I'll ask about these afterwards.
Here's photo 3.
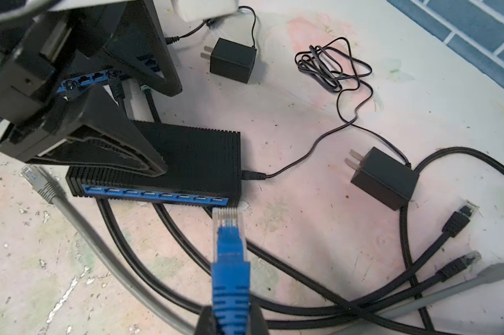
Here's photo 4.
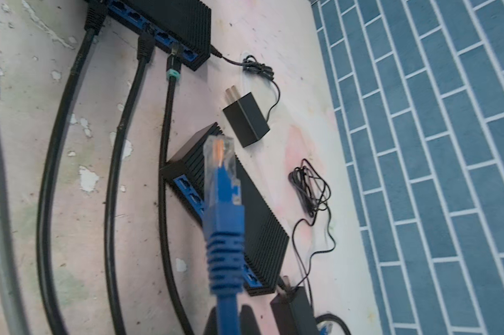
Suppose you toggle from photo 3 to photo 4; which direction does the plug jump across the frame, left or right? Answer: left
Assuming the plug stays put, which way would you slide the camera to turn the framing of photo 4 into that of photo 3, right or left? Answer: left
